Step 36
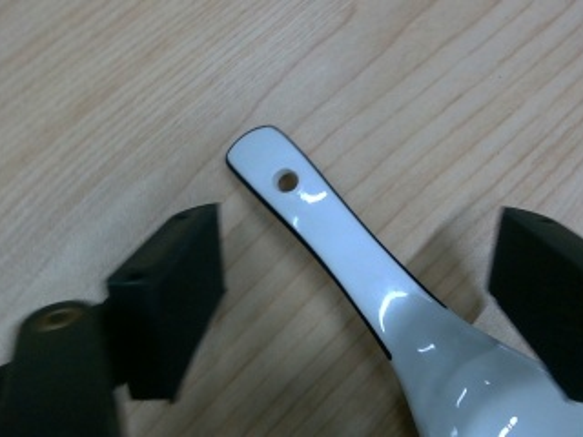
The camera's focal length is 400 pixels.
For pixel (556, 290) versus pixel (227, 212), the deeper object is pixel (227, 212).
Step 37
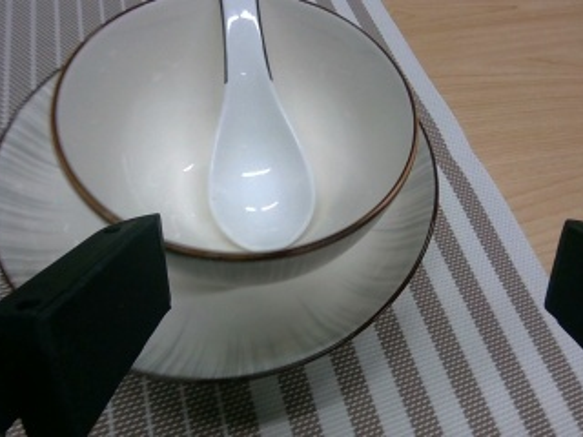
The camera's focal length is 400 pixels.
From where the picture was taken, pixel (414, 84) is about 244mm away.
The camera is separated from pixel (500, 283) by 183mm.
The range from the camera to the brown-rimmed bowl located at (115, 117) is 146mm.
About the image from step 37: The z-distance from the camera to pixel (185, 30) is 155mm.
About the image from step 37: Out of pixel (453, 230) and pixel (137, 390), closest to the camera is pixel (137, 390).
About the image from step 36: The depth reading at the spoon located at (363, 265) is 94mm.
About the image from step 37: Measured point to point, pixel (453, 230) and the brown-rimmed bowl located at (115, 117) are 159mm apart.
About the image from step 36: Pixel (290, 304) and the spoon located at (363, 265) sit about 23mm from each other.
